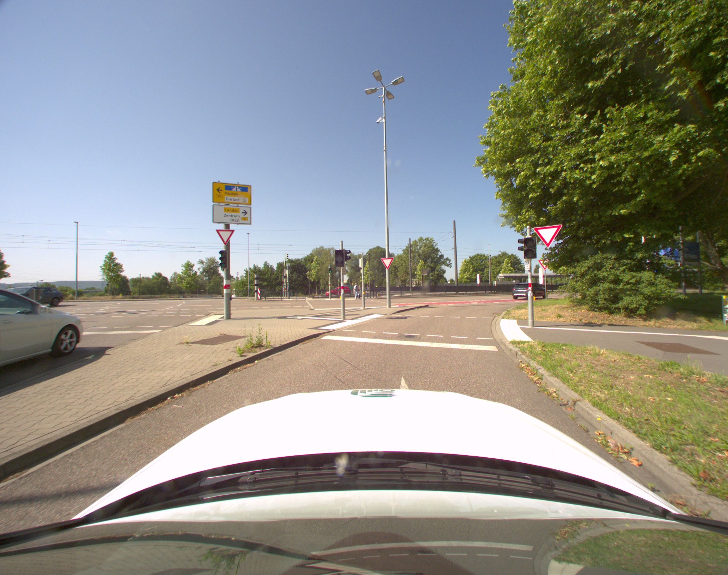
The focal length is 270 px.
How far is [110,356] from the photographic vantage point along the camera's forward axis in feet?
18.1

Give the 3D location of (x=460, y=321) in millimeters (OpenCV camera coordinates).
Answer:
(3824, 1452, 11363)

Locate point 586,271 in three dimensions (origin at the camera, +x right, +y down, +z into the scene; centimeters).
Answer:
(983, -64, 1230)

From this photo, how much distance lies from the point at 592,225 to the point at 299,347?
13.1 meters

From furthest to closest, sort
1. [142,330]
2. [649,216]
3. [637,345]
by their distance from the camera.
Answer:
[649,216]
[142,330]
[637,345]

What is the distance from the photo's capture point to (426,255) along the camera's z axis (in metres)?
78.9

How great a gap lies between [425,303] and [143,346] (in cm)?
1622

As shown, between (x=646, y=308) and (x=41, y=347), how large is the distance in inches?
707

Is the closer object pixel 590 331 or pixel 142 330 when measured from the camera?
pixel 590 331

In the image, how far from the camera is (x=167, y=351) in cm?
588

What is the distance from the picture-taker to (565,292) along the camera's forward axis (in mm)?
12760

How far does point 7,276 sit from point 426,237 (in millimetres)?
81189

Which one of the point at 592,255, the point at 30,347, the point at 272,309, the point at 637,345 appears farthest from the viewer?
the point at 272,309

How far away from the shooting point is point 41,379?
413 centimetres

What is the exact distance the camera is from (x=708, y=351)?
5.81m

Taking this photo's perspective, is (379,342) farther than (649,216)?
No

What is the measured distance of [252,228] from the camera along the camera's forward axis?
12.8m

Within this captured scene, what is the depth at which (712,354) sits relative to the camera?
5543mm

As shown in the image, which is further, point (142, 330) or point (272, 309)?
point (272, 309)

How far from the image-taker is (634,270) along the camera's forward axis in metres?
11.1

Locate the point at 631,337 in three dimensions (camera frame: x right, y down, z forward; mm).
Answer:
(7077, 1378, 7353)

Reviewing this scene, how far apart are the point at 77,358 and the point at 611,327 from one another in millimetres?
14828

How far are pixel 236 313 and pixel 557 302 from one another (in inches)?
735
